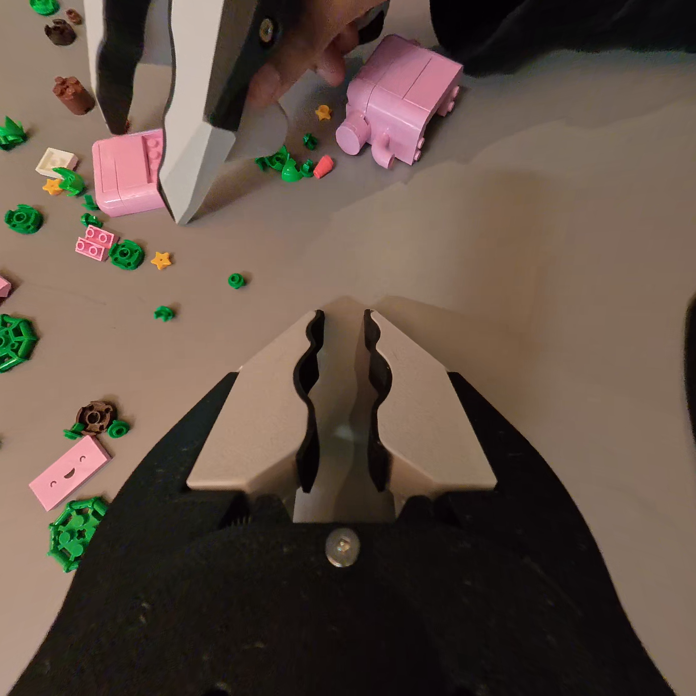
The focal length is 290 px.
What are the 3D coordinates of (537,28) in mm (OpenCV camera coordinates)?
(99, -168, 153)

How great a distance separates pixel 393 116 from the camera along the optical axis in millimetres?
152

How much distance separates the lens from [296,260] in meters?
0.160

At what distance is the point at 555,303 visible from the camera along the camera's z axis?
154 mm

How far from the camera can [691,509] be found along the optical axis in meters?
0.134

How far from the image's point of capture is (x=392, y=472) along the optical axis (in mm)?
71

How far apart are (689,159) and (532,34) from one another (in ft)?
0.390

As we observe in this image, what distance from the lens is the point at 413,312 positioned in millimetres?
154

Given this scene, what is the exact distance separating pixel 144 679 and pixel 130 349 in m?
0.147

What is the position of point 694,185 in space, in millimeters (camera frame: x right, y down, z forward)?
(201, -94, 169)

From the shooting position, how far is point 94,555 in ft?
0.172

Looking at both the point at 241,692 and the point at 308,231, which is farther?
the point at 308,231

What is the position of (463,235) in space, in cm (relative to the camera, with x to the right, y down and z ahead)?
(6.4, -6.3, 16.3)

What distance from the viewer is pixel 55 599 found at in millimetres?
127

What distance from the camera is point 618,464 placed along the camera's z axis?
5.42 inches

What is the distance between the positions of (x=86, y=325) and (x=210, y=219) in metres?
0.086

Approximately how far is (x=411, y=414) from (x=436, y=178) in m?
0.151

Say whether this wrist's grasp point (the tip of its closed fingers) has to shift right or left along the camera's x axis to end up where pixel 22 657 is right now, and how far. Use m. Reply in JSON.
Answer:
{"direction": "left", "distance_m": 0.136}

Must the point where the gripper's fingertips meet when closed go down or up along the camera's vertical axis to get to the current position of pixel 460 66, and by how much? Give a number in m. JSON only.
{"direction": "up", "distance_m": 0.134}

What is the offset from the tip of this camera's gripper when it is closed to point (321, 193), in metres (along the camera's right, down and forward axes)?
(-0.015, -0.075, 0.016)

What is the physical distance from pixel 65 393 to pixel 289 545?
0.530 ft

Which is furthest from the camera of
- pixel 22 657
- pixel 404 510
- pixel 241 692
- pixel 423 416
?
pixel 22 657

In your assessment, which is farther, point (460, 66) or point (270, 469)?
point (460, 66)

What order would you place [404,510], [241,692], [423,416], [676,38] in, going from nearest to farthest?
[241,692]
[404,510]
[423,416]
[676,38]

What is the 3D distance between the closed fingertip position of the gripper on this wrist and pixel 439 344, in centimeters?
4.9

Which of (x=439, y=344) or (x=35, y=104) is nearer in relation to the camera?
(x=439, y=344)

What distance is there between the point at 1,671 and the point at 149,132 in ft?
0.865
